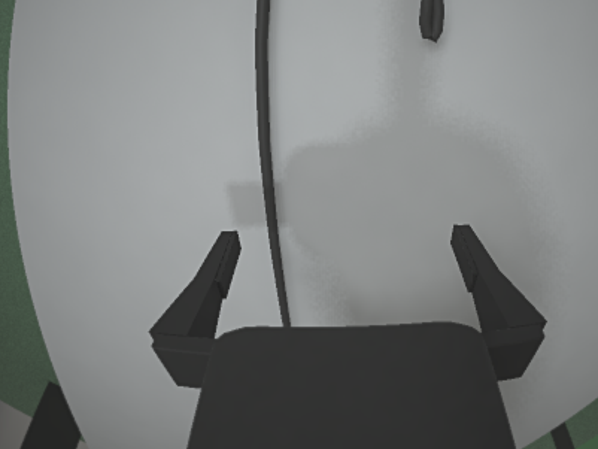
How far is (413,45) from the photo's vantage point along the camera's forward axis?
0.141 m

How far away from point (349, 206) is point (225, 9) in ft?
0.372

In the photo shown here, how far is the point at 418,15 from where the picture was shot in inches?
5.23

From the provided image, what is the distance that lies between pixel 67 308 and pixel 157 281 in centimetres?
11.1

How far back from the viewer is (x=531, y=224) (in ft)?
0.630

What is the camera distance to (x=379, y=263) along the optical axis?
8.44 inches

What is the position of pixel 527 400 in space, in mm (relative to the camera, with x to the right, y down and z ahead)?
(249, 206, 334)

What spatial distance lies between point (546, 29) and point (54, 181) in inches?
11.04

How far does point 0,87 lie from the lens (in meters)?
1.001

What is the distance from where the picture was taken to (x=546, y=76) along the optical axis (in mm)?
141

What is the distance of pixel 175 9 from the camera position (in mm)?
138

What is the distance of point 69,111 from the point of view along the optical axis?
0.169 meters

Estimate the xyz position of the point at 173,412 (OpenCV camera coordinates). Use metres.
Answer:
(-0.142, 0.210, 0.367)

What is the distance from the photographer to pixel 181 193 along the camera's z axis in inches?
7.64

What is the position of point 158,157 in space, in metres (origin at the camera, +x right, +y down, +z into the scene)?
(-0.073, -0.033, 0.182)
